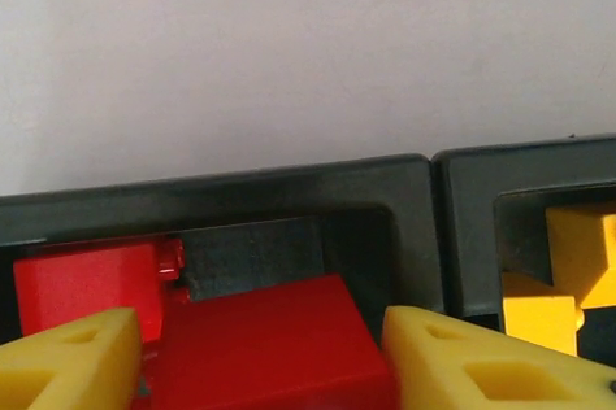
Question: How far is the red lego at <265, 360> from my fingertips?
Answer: Measured from the fingertips, the red lego at <265, 360> is 1.7 centimeters away.

